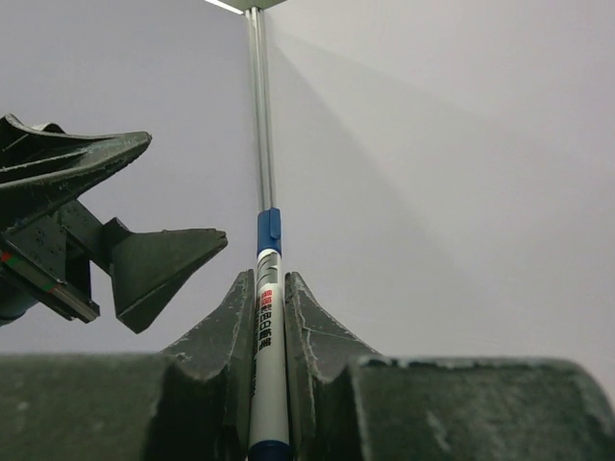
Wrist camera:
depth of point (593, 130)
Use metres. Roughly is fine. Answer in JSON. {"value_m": 0.62}
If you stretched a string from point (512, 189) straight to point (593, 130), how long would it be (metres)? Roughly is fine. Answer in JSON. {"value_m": 0.13}
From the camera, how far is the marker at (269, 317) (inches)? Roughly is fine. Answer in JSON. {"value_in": 5}
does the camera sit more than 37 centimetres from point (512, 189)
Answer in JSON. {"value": true}
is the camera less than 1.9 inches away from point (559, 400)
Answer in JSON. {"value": true}
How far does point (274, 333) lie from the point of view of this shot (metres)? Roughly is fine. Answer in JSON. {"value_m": 0.11}
